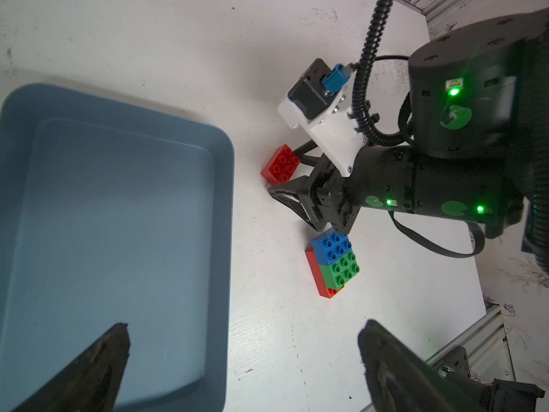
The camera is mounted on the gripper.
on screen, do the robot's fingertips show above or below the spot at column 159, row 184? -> below
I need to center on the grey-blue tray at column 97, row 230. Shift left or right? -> left
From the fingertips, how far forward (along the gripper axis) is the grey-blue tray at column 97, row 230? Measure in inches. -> around 4.8 inches
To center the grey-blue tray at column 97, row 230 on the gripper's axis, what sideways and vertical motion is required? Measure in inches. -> left: 5.5 inches / down: 1.4 inches
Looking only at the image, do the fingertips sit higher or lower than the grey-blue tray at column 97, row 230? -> lower
